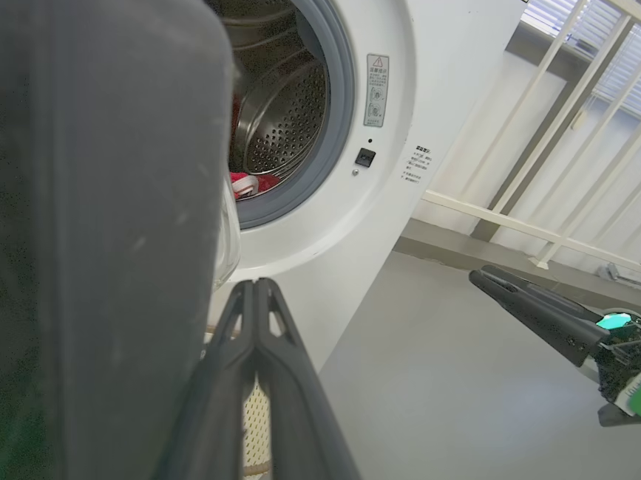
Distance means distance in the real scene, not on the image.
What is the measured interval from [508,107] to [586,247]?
0.64m

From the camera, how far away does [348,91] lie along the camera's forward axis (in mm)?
411

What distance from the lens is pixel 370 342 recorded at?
86.7 centimetres

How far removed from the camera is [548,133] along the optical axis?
4.127 feet

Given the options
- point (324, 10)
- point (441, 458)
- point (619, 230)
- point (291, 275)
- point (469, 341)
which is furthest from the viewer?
point (619, 230)

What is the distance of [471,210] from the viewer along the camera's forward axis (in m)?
1.44

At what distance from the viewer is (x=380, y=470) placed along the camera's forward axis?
1.961ft

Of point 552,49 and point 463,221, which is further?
point 463,221

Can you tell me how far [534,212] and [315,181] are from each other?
1261 mm

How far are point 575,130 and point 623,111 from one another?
0.495 feet

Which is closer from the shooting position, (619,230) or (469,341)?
(469,341)

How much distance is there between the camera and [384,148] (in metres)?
0.46

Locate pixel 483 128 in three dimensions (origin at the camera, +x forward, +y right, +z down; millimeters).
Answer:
(1302, 549, -383)

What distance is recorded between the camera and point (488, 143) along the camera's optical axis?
1336mm

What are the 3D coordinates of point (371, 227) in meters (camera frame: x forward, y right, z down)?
(0.494, 0.066, -0.017)

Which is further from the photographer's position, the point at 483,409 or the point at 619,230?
the point at 619,230

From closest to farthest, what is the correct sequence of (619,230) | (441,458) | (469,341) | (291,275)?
(291,275)
(441,458)
(469,341)
(619,230)

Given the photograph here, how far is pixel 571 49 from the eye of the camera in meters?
1.13

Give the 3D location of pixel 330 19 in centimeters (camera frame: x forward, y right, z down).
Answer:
(36.7, 1.0, -22.8)

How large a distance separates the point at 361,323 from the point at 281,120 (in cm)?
52.1

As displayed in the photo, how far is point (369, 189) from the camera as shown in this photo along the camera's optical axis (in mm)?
481

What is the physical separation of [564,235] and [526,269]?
0.19m

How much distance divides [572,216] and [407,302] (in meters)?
0.80
